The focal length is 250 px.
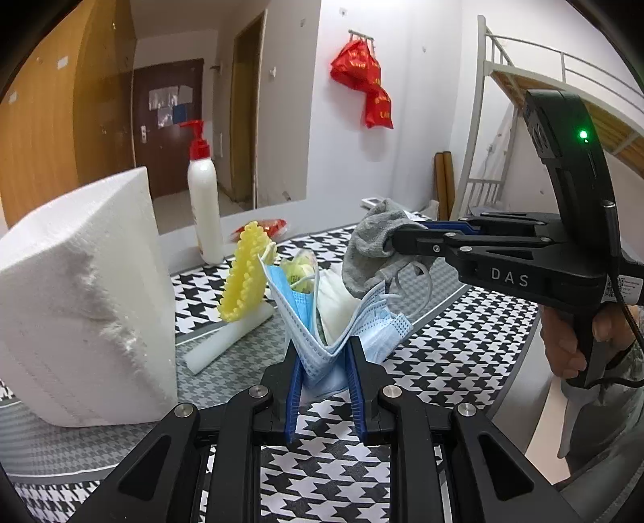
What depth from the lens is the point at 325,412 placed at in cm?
17.6

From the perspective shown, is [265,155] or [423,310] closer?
[423,310]

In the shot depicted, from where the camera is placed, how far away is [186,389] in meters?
0.176

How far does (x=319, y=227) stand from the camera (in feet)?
1.451

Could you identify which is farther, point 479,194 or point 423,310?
point 479,194

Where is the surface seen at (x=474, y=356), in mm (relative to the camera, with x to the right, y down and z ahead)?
(163, 83, 224)

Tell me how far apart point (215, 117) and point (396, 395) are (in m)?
3.713

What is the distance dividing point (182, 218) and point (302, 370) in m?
2.771

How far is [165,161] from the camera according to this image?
106.27 inches

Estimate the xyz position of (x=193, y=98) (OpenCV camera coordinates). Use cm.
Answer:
(-182.5, -253.2, 240.5)

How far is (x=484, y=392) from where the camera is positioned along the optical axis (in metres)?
0.186

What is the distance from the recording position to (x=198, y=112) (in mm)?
2583

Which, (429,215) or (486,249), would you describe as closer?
(486,249)

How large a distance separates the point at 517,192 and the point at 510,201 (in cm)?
11.7

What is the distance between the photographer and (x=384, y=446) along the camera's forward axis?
0.152 meters

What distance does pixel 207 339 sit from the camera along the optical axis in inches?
8.42

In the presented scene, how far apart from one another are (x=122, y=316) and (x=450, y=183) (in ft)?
8.362

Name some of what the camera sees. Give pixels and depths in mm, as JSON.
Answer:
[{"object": "sock", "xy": [370, 250], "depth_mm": 182}, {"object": "houndstooth mat", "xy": [443, 354], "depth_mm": 227}]
